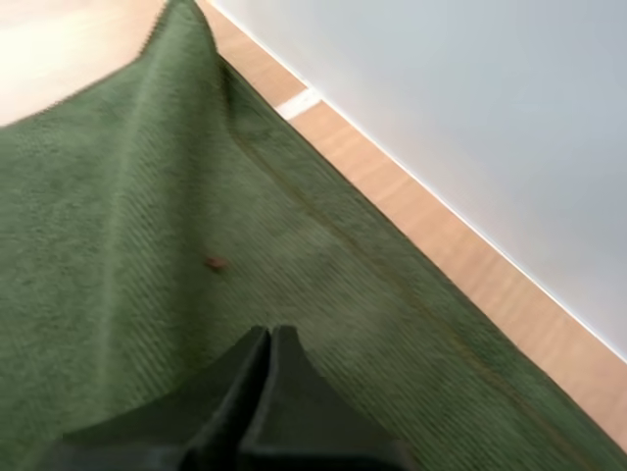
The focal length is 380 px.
**is the spot at (x=379, y=26) more distant from the lens than the spot at (x=193, y=324)**
Yes.

**The spot at (x=574, y=416) further away than the spot at (x=107, y=79)?**
No.

**Find the distance between the spot at (x=246, y=219) and the camera. Round it. Write numbers in words.**
Seventeen centimetres.

**Camera distance of the spot at (x=304, y=227)? Round it. Write numbers in words.**
Seventeen centimetres.

**depth of the spot at (x=144, y=224)
Round it. Write numbers in words.**
Fourteen centimetres.

**Now find how far the spot at (x=144, y=224) is from the spot at (x=193, y=324). Round it. Write numbers in words.**
Four centimetres.

